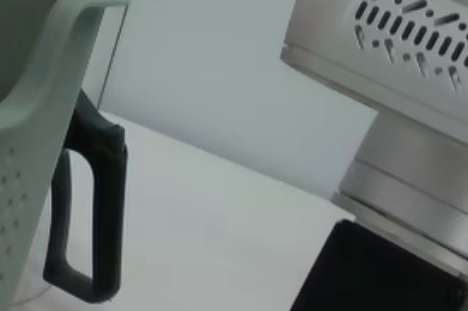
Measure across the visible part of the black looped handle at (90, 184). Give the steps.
Real size ≈ 9.6 cm
Endpoints: (79, 298), (98, 111)
Size in the image = √((98 − 79)² + (298 − 111)²) = 188 px
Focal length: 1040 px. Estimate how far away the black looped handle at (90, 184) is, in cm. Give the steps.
Distance = focal length × real size / size in the image = 1040 × 9.6 / 188 = 53.1 cm
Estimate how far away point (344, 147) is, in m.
0.897
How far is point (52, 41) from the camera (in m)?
0.320
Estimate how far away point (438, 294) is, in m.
0.319
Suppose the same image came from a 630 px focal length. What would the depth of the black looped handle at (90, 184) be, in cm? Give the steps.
Distance = focal length × real size / size in the image = 630 × 9.6 / 188 = 32.2 cm
